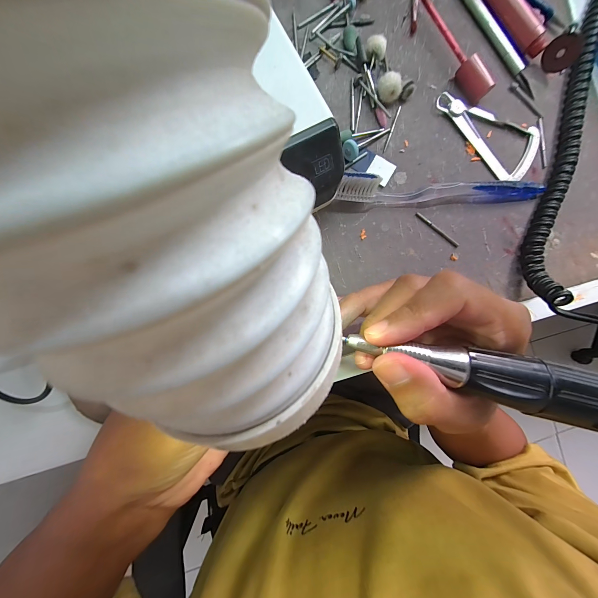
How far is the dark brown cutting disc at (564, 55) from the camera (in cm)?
22.2
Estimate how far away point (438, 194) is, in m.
0.191
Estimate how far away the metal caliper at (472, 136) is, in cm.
22.0
